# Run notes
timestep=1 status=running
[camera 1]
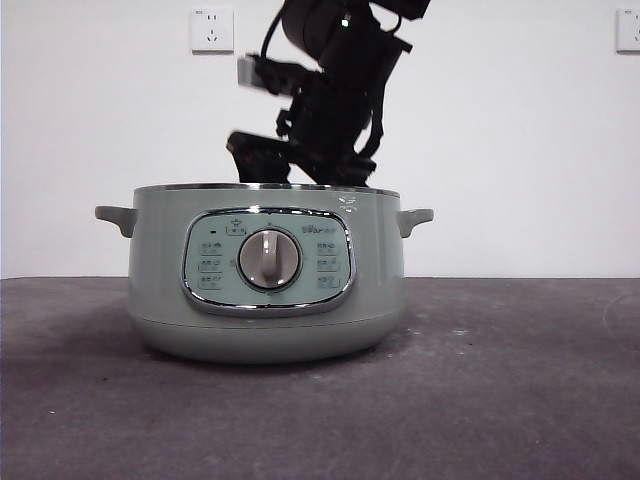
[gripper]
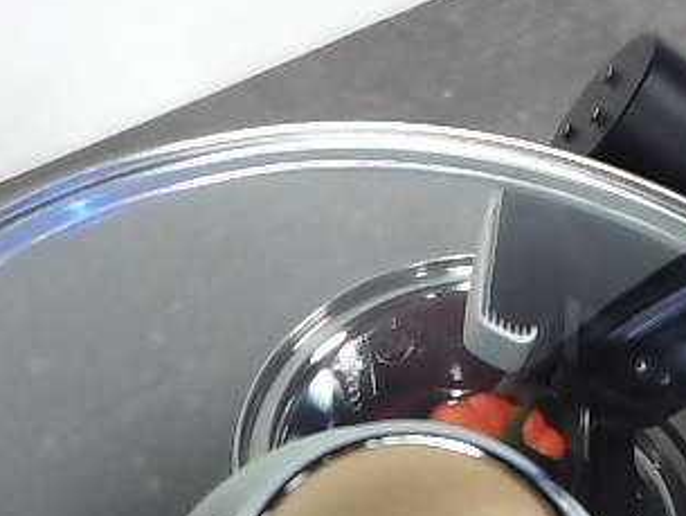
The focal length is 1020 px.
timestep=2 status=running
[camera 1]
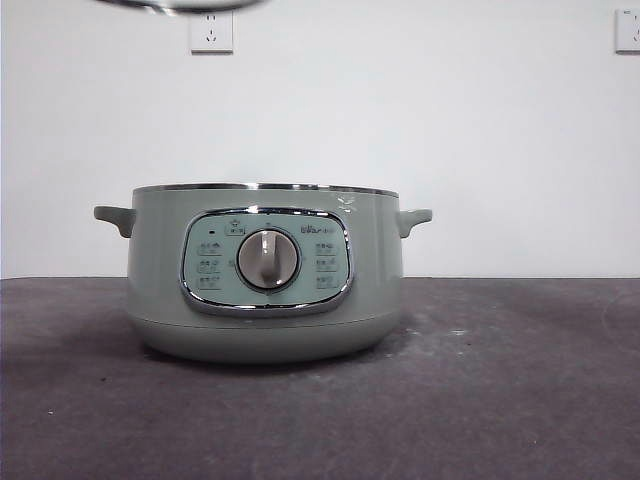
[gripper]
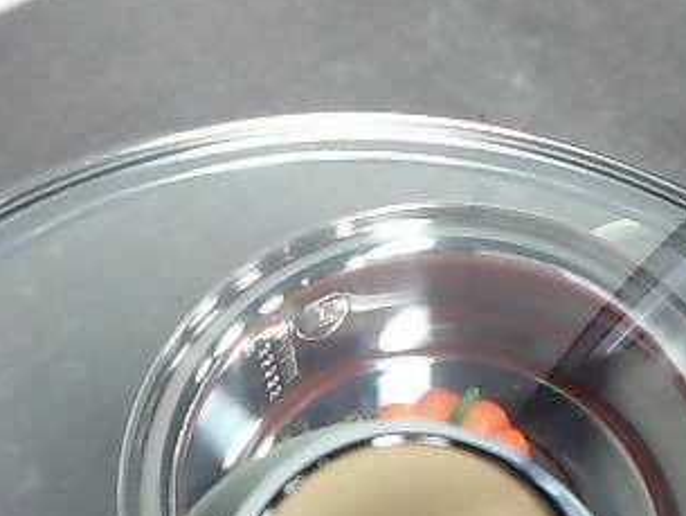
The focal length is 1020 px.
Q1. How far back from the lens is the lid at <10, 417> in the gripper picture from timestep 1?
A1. 0.190 meters

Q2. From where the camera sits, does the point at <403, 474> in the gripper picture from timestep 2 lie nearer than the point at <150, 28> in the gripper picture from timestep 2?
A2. yes

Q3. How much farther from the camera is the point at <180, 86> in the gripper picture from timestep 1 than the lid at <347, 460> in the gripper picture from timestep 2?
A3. 0.805 meters

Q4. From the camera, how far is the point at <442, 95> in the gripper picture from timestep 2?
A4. 0.694 meters

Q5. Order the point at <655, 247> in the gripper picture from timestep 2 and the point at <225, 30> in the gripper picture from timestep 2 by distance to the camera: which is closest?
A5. the point at <655, 247> in the gripper picture from timestep 2

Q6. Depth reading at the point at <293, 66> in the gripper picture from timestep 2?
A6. 0.726 meters

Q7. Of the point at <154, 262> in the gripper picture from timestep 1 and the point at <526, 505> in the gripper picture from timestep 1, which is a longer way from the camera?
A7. the point at <154, 262> in the gripper picture from timestep 1

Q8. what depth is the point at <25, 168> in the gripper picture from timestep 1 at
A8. 0.875 meters

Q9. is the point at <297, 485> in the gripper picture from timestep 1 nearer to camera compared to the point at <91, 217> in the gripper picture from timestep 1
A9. yes

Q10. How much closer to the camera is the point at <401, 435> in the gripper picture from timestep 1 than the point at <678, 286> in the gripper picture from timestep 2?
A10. 0.092 meters

